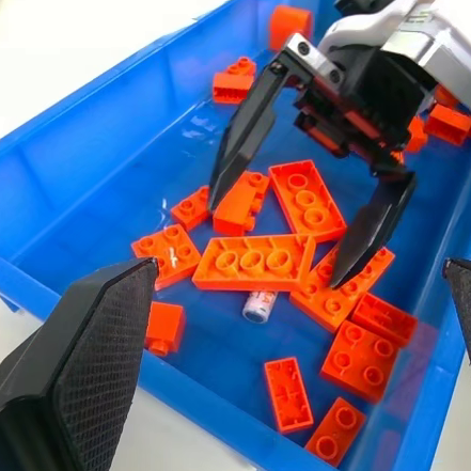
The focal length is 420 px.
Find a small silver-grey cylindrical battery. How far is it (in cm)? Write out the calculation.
Location: (257, 308)
Edge pixels: (252, 322), (264, 292)
Size in the image = √((264 − 252)² + (322 − 292)²) = 32 px
Actual size ≈ 1.6 cm
Depth = focal length × actual size / size in the image = 420 × 1.6 / 32 = 21.0 cm
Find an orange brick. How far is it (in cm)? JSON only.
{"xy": [174, 251], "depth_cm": 22.4}
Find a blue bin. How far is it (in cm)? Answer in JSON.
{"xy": [48, 206], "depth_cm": 23.1}
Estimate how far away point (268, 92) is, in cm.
19.4
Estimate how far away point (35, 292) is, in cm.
15.4
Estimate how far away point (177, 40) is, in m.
0.271
